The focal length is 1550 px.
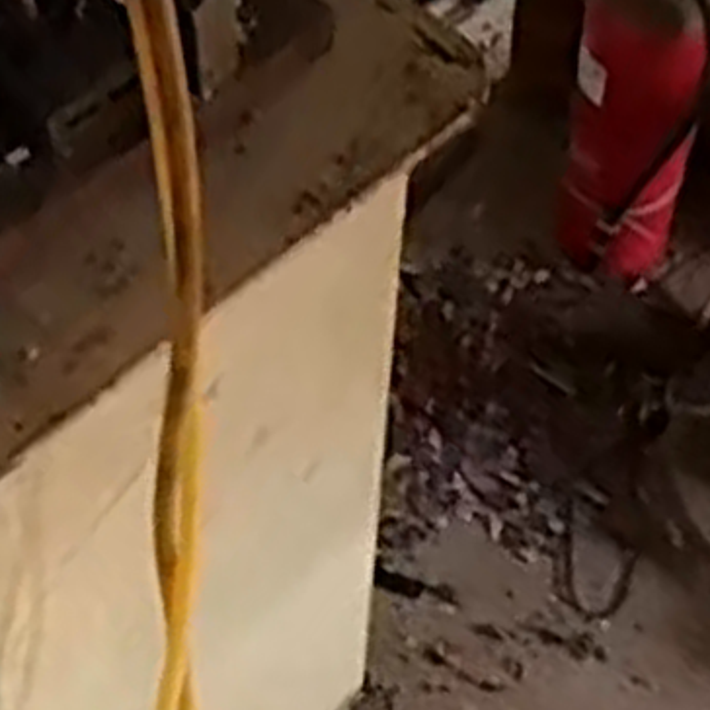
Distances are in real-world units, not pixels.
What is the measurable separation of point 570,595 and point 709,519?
0.553 feet

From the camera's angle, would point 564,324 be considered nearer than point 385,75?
No

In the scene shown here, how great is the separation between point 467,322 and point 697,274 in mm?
266

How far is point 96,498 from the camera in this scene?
0.837m

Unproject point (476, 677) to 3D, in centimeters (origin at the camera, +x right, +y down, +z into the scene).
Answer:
(12.0, 31.8, 151.1)

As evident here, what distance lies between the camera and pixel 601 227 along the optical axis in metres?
1.738

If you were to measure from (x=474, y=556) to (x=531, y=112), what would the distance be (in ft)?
1.860

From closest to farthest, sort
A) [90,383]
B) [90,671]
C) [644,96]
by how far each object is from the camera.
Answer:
[90,383]
[90,671]
[644,96]

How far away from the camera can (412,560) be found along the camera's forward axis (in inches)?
62.31

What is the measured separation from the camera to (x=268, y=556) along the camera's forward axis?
1.183 m

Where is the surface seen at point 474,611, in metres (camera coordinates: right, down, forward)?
(0.121, 0.258, 1.548)

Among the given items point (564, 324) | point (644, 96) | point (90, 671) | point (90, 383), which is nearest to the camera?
point (90, 383)

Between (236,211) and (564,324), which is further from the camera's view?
(564,324)

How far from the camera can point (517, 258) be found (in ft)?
5.980

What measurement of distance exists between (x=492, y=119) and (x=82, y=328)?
1.190 meters

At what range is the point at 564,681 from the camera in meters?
1.517

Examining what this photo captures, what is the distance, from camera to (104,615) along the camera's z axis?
911mm

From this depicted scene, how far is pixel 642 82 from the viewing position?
1.599 metres

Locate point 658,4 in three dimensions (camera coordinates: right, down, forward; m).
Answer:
(0.299, -0.344, 1.544)

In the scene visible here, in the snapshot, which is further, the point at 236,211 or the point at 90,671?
the point at 90,671

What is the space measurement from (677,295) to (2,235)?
3.869ft

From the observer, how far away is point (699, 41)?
1.567 metres

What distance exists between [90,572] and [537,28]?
1.164m
